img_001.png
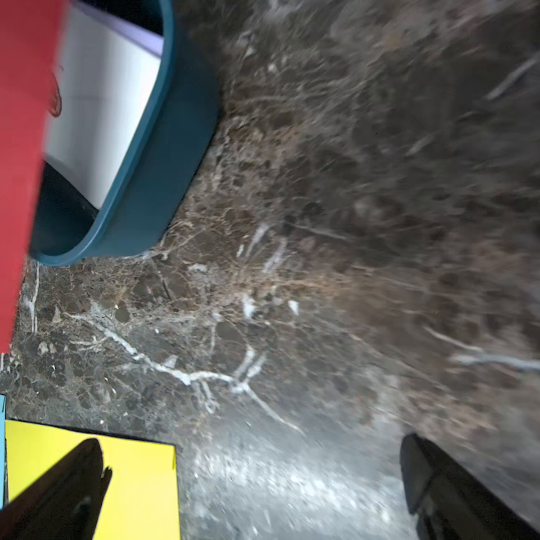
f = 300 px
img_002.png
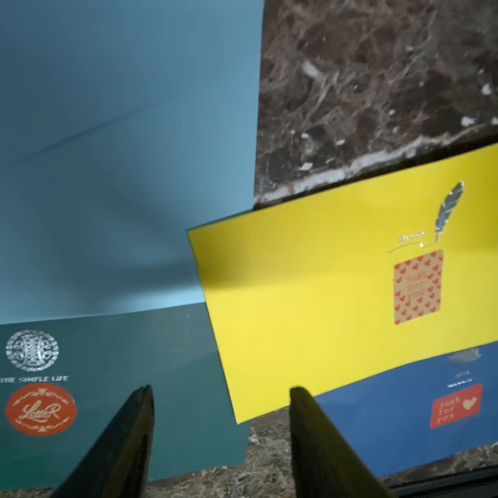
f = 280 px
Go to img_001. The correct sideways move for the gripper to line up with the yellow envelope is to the left.
